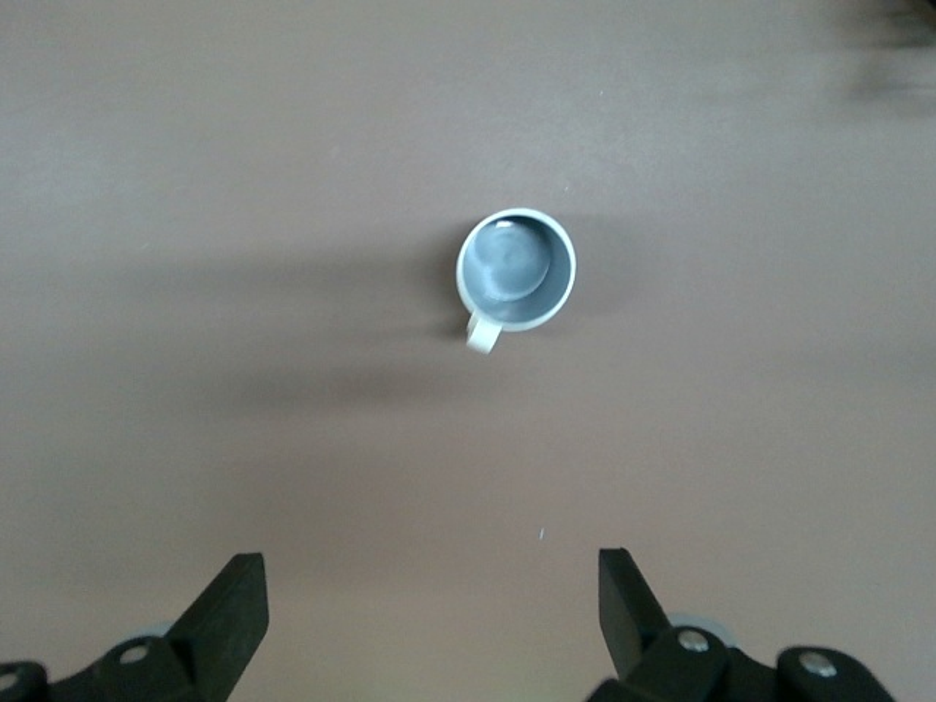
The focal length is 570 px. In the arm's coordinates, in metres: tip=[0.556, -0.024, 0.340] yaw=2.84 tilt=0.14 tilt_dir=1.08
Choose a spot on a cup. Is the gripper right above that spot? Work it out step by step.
Cup: pixel (515, 269)
Spot straight below the gripper: (465, 324)
Offset right in the picture ≈ 0.044 m
Offset up in the picture ≈ 0.048 m
Picture right, in the arm's axes = (cos(yaw), sin(yaw)) = (cos(2.84), sin(2.84)) = (-0.955, 0.297)
Picture up, in the arm's axes = (-sin(yaw), cos(yaw)) = (-0.297, -0.955)
Move = offset right × picture right + offset up × picture up = 0.044 × (-0.955, 0.297) + 0.048 × (-0.297, -0.955) = (-0.056, -0.033) m
New position = tip + move = (0.556, -0.024) + (-0.056, -0.033) = (0.500, -0.057) m
Length of the move = √((-0.056)² + (-0.033)²) = 0.065 m
Lined up (within 0.02 m)? 0.065 ≥ 0.02, so no
